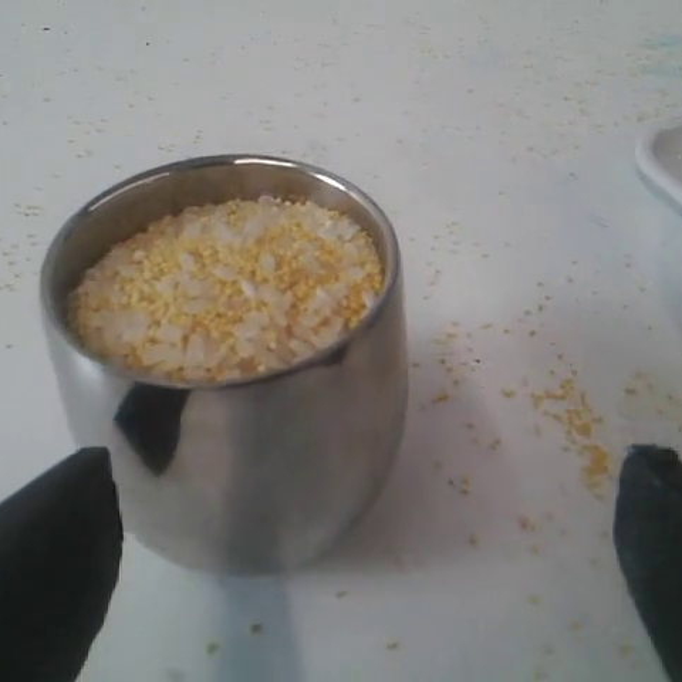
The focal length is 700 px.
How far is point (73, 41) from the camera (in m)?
0.373
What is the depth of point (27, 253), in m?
0.247
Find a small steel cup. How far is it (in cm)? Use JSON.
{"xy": [243, 476], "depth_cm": 12.7}
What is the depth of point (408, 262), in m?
0.249
